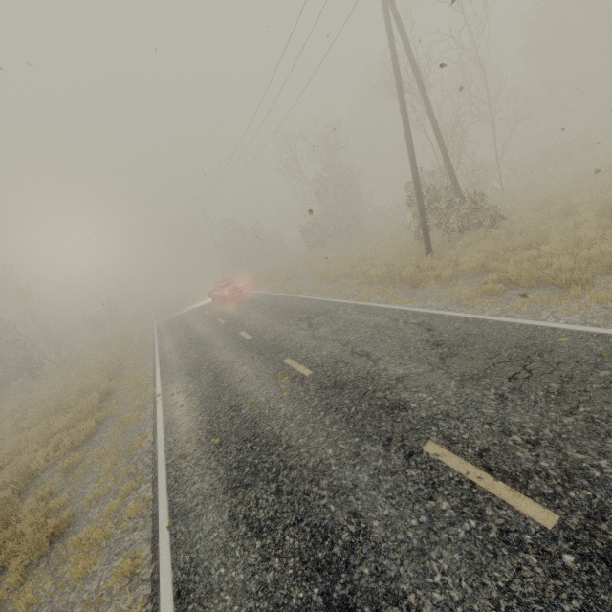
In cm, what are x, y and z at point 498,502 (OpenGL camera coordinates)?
(199, -203, -316)

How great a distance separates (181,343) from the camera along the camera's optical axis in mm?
15703

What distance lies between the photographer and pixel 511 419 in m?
4.02

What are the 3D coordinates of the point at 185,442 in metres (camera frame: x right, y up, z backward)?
(-2.69, -3.04, -6.82)

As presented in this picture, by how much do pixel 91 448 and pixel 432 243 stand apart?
15.3 m

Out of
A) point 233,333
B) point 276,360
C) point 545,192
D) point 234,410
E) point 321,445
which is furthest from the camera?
point 545,192

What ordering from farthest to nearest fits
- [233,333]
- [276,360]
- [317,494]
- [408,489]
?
1. [233,333]
2. [276,360]
3. [317,494]
4. [408,489]

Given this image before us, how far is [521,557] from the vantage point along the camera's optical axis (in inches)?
106

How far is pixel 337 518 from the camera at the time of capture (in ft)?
12.1

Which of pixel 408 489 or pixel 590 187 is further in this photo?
pixel 590 187

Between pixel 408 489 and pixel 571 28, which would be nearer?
pixel 408 489

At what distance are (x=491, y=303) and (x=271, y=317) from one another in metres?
8.46

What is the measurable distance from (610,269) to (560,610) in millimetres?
7285

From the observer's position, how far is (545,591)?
2441 millimetres

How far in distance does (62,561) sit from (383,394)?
619 centimetres

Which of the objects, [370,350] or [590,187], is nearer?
[370,350]

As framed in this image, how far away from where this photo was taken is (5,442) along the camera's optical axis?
1191 centimetres

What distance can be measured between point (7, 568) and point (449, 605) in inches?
302

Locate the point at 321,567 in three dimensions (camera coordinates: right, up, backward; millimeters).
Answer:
(169, -2804, -3281)

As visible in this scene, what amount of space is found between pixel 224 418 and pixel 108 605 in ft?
10.9

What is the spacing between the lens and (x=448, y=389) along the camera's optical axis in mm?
4988

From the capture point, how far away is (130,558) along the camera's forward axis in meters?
4.67
